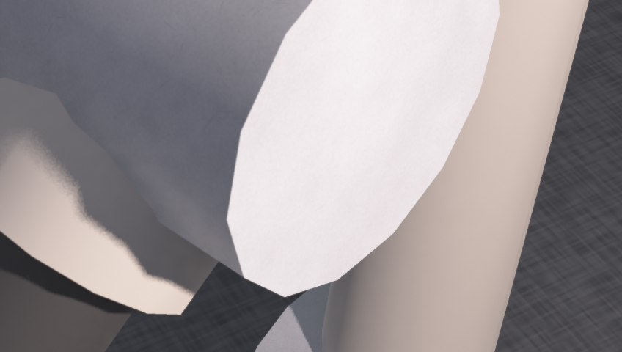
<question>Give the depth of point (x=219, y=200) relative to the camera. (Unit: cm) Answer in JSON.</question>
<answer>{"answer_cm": 35.1}</answer>
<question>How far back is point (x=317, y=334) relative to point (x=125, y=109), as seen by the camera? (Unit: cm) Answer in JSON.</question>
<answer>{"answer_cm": 37.3}</answer>
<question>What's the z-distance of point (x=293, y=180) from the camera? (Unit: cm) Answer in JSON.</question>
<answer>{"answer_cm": 36.7}</answer>
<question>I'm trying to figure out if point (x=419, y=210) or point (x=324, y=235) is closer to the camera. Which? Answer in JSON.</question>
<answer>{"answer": "point (x=324, y=235)"}</answer>
